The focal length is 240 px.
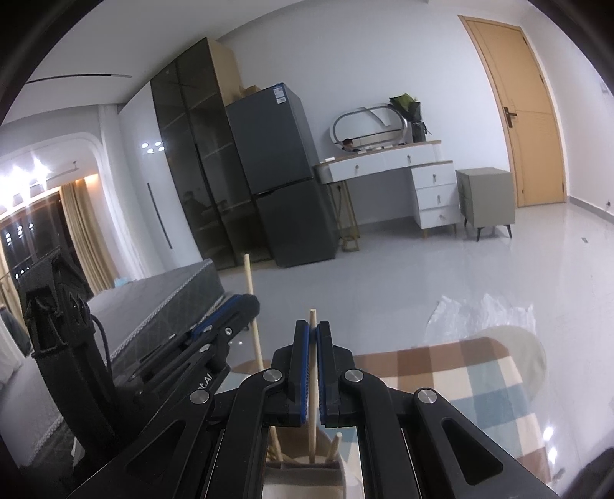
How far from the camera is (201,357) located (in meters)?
0.10

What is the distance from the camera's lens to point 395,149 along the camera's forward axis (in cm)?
142.7

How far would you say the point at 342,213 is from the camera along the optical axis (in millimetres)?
2095

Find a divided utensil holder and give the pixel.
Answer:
(302, 474)

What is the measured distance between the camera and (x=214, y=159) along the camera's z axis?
1.72m

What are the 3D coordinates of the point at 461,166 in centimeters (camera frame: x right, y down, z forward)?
(134.1, -91.0, 169.8)

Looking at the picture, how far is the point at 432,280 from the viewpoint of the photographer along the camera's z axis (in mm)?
1187

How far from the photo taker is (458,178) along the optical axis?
1.50 meters

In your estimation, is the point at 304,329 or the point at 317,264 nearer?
the point at 304,329

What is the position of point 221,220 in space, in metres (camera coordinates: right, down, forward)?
(-0.813, -0.415, 1.964)

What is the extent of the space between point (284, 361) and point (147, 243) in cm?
283.6

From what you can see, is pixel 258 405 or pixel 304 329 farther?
pixel 304 329

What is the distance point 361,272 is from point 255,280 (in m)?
0.88

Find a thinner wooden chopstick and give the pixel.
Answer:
(313, 318)

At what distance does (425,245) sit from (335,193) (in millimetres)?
897

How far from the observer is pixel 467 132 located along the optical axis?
1541 millimetres

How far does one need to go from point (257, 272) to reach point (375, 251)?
1.02 meters

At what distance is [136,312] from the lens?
2.546ft

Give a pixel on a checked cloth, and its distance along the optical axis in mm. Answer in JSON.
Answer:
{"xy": [441, 379], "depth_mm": 320}

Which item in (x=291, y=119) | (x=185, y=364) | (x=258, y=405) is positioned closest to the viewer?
(x=258, y=405)
